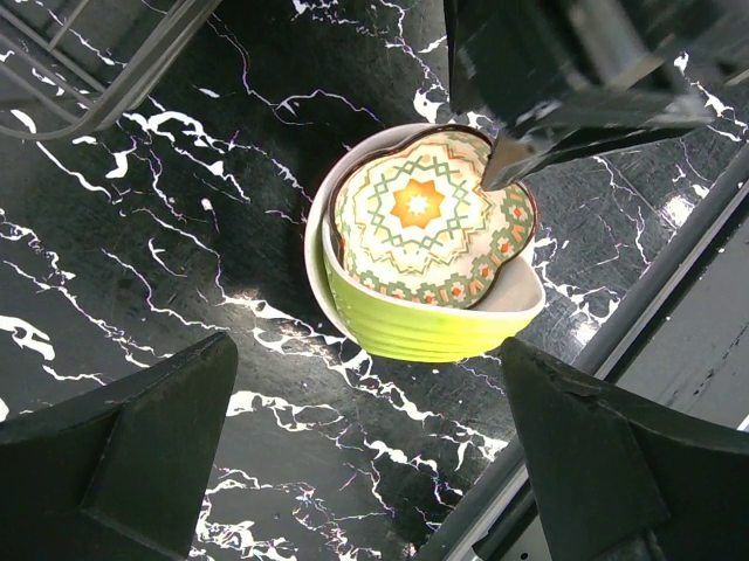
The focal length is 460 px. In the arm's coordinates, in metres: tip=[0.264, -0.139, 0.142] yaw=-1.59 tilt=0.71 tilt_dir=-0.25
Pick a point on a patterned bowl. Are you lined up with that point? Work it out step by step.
Patterned bowl: at (419, 233)
Spot straight below the gripper: (351, 312)
Offset right in the picture ~ 0.046 m
Offset up in the picture ~ 0.030 m
Picture right, in the arm's axes = (cos(yaw), sin(yaw)) = (cos(-1.59), sin(-1.59)) = (-0.019, -1.000)
Picture up, in the arm's axes = (-sin(yaw), cos(yaw)) = (1.000, -0.019)
Move = offset right * picture right + offset up * picture up = 0.046 * (-0.019, -1.000) + 0.030 * (1.000, -0.019) = (0.029, -0.047) m
Goal = tip + move = (0.264, -0.139) + (0.029, -0.047) = (0.293, -0.186) m
Length of the move = sqrt(0.029**2 + (-0.047)**2) = 0.055 m
Lined up (within 0.02 m)? 0.055 >= 0.02, so no
